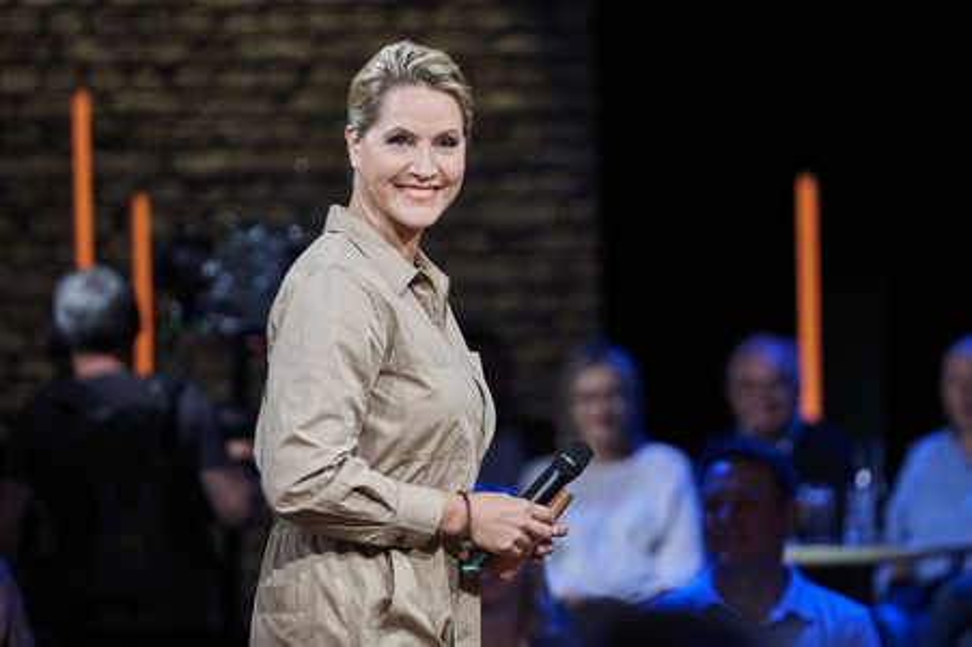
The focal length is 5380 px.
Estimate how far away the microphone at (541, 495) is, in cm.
695.0
